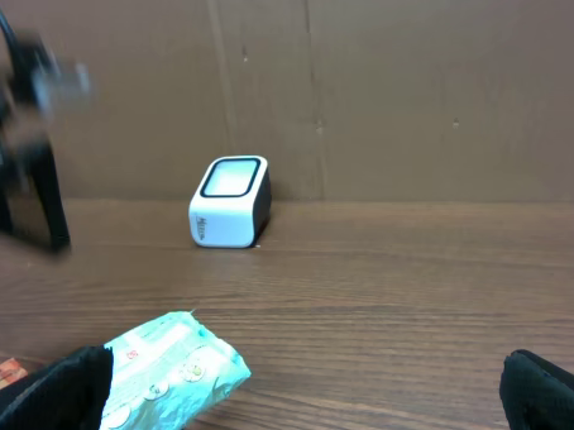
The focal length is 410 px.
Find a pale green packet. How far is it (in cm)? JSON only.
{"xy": [180, 369], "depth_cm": 21.3}
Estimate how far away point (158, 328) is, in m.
0.237
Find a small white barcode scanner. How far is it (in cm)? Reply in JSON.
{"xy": [230, 205], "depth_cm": 51.8}
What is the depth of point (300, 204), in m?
0.647
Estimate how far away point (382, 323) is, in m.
0.378
